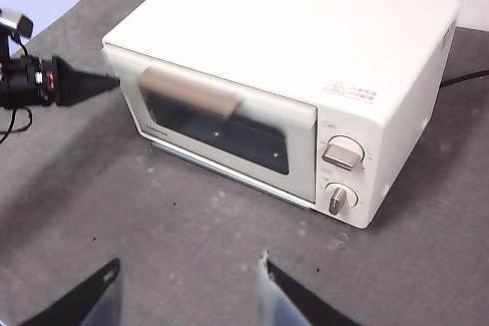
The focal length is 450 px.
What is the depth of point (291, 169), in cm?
53.2
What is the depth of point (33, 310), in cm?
57.6
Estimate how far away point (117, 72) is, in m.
0.611
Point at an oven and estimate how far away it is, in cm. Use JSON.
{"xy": [294, 43], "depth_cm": 48.9}
